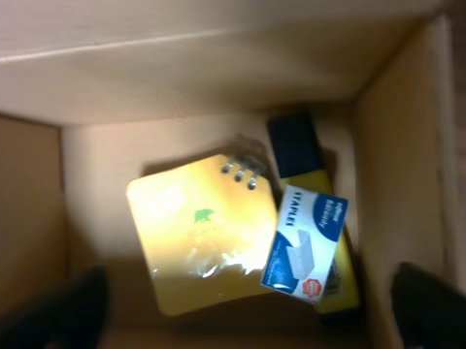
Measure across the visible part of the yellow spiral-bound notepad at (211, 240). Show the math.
True span: about 7.9 cm
Edge pixels: (191, 163), (227, 299)
Span in the image = sqrt((227 - 191)^2 + (299 - 163)^2) = 141 px
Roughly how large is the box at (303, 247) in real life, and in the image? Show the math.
True span: about 5.0 cm
Edge pixels: (291, 295), (317, 193)
Span in the image = sqrt((317 - 291)^2 + (295 - 193)^2) = 105 px
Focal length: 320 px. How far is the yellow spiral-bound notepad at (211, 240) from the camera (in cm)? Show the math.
Distance = focal length * true span / span in the image = 320 * 7.9 / 141 = 17.9 cm
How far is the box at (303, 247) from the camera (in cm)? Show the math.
Distance = focal length * true span / span in the image = 320 * 5.0 / 105 = 15.2 cm
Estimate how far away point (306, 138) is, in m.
0.167
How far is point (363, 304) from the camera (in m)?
0.167
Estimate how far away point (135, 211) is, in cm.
18.2
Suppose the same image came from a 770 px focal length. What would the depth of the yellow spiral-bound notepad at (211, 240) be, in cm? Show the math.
Distance = focal length * true span / span in the image = 770 * 7.9 / 141 = 43.1 cm
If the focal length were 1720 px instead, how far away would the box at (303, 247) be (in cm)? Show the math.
Distance = focal length * true span / span in the image = 1720 * 5.0 / 105 = 81.9 cm
